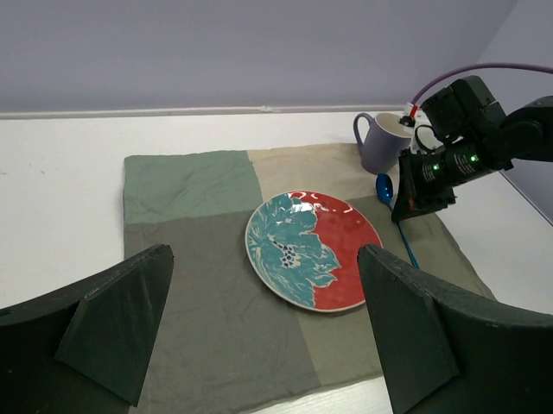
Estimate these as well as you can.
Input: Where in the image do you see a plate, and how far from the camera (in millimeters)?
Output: 311,250, 513 mm
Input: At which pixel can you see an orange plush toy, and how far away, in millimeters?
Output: I can't answer that: there isn't an orange plush toy in the photo.
